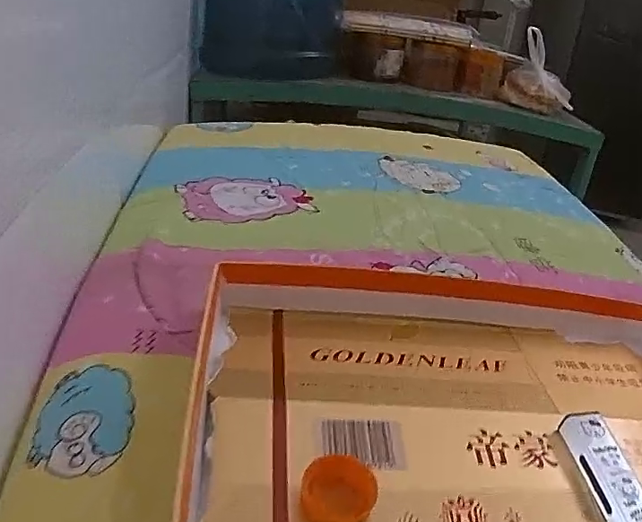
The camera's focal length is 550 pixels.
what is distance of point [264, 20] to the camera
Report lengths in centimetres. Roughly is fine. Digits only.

95

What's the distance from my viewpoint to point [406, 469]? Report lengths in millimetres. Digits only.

224

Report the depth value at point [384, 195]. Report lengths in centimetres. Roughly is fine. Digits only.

53

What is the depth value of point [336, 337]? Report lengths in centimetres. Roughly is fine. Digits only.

31

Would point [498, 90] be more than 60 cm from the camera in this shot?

yes

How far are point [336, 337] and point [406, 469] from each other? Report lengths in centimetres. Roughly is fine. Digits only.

10

